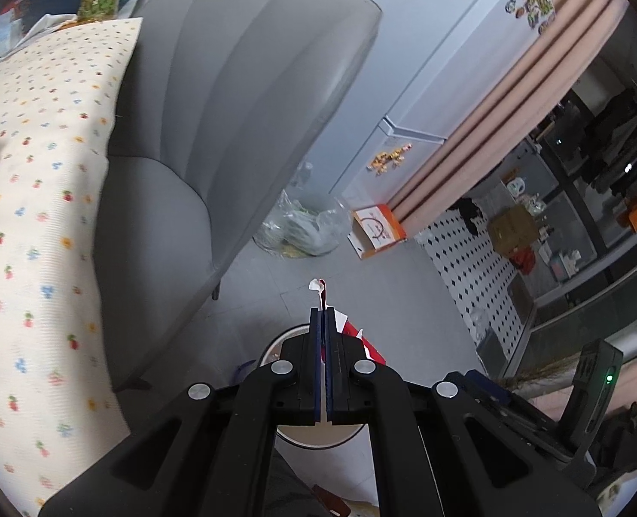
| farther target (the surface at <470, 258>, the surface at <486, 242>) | surface at <486, 242> |
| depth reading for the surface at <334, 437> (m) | 0.410 |
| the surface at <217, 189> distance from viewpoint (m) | 0.419 |
